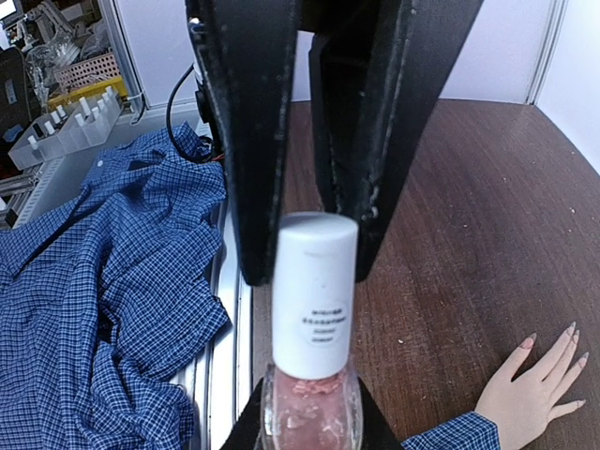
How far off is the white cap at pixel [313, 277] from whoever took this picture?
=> 54 mm.
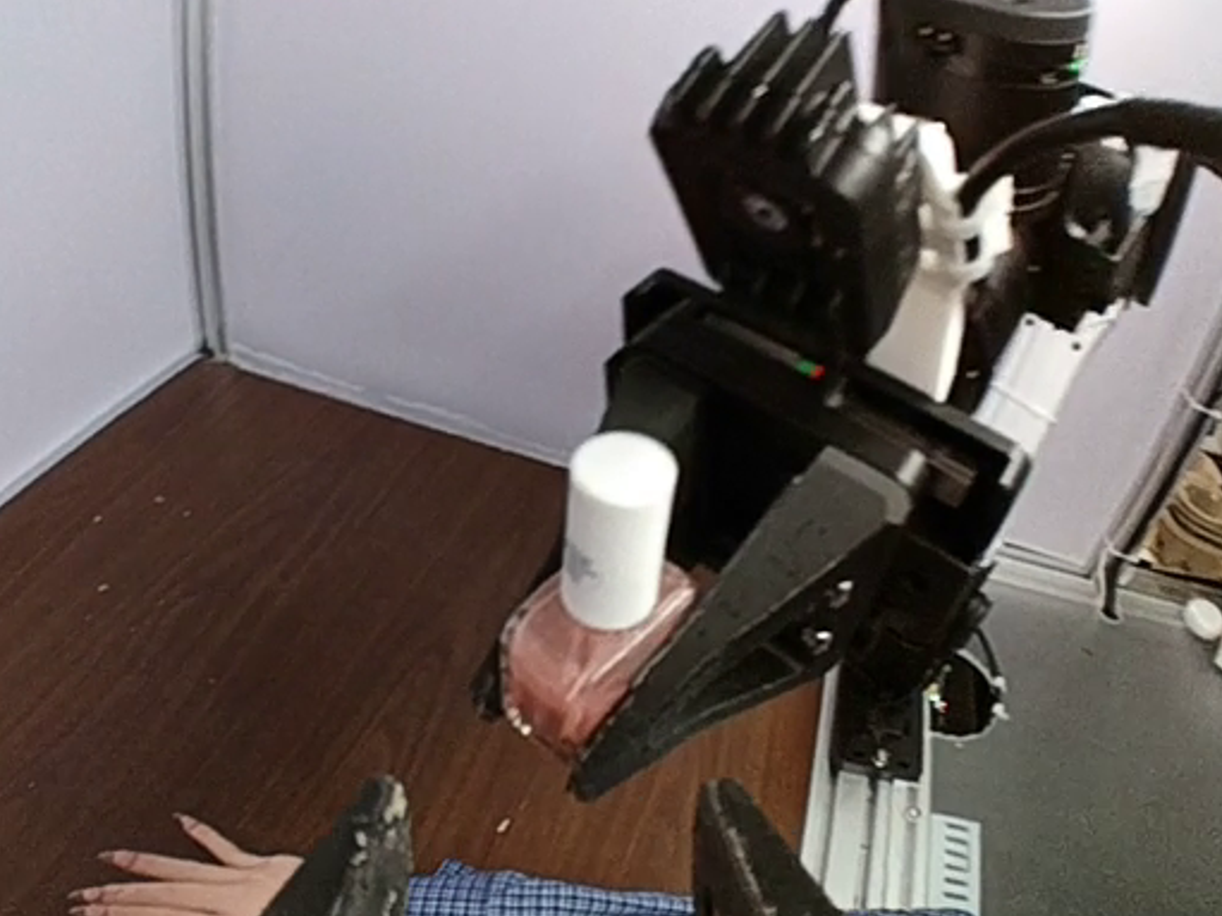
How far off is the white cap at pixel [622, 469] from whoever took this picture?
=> 118 mm.
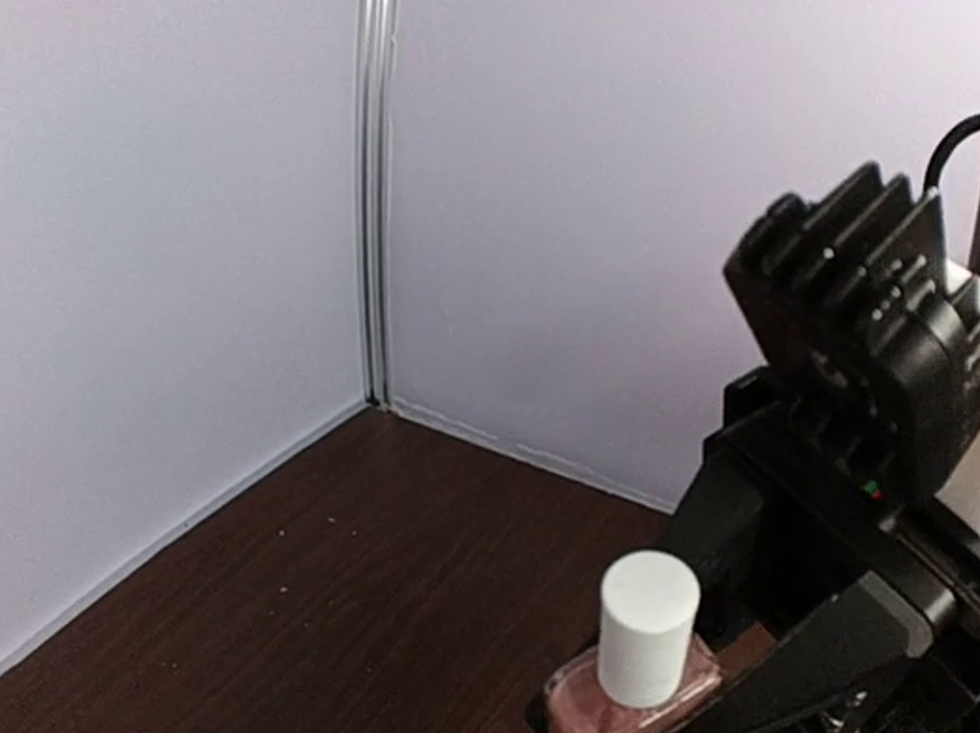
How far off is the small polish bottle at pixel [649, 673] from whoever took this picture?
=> 106 mm.
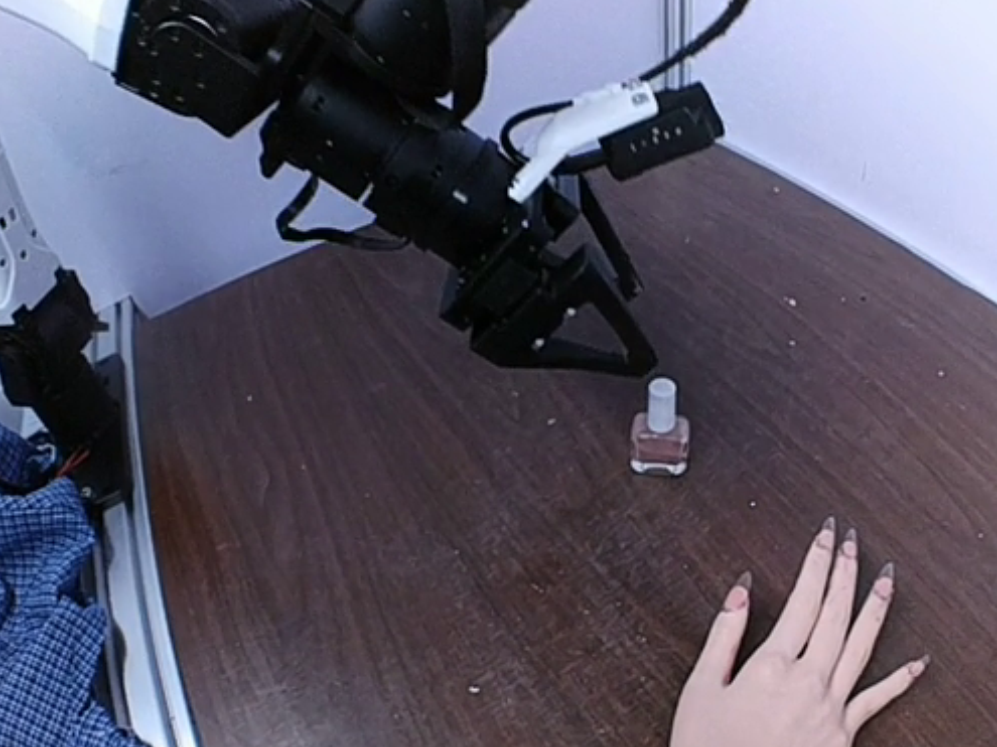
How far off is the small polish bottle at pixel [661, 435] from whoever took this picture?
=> 411 mm.
